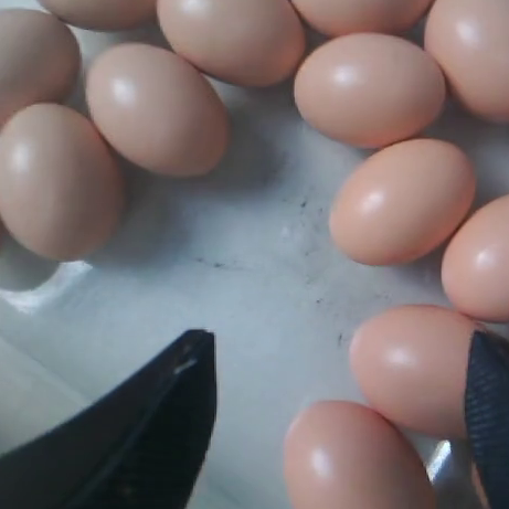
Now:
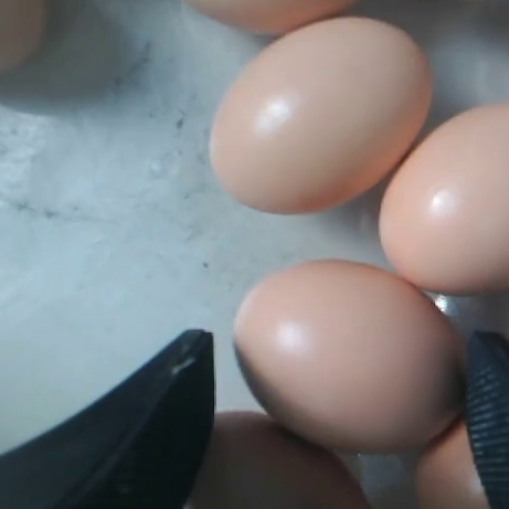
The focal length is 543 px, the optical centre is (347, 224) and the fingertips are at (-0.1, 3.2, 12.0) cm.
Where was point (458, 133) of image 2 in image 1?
[494, 212]
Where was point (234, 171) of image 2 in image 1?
[346, 236]
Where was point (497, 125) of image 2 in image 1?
out of view
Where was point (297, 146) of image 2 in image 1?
[387, 220]
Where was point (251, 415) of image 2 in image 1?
[357, 405]
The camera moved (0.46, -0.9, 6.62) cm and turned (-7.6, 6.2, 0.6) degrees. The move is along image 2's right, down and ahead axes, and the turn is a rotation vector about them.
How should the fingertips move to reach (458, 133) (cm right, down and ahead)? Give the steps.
Same point in image 1: (494, 212)
Lens distortion: small
Without the rotation = (494, 212) rotated by (7.6, -6.2, -0.6) degrees = (433, 139)
Disparity in x = 433 − 458 = -25 px
Pixels from centre = 433 − 347 = 86 px
Depth = (focal length × move right − pixels from centre × move ahead) / disparity = (543 × 0.46 − 86 × 6.62) / (-25) = (249.78 − 569.32) / (-25) = -319.54 / (-25) = 12.8 cm
Right of the camera = (x − centre x) × depth / focal length = (458 − 347) × 12.8 / 543 = 2.6 cm
Down from the camera = (y − centre y) × depth / focal length = (133 − 224) × 12.8 / 543 = -2.1 cm
From the fingertips = (right, down, depth) − fingertips = (2.6, -2.1, 12.8) − (-0.1, 3.2, 12.0) = (2.7, -5.3, 0.8) cm
Between the fingers? no
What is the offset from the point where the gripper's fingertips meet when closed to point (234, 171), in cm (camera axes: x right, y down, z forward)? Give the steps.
Same point in image 1: (346, 236)
Lens distortion: small
Without the rotation = (346, 236) rotated by (7.6, -6.2, -0.6) degrees = (286, 164)
Disparity in x = 286 − 234 = 52 px
Pixels from centre = 286 − 347 = -61 px
Depth = (focal length × move right − pixels from centre × move ahead) / disparity = (543 × 0.46 − (-61) × 6.62) / 52 = (249.78 − (-403.82)) / 52 = 653.6 / 52 = 12.6 cm
Right of the camera = (x − centre x) × depth / focal length = (234 − 347) × 12.6 / 543 = -2.6 cm
Down from the camera = (y − centre y) × depth / focal length = (171 − 224) × 12.6 / 543 = -1.2 cm
From the fingertips = (right, down, depth) − fingertips = (-2.6, -1.2, 12.6) − (-0.1, 3.2, 12.0) = (-2.5, -4.4, 0.6) cm
Between the fingers? no
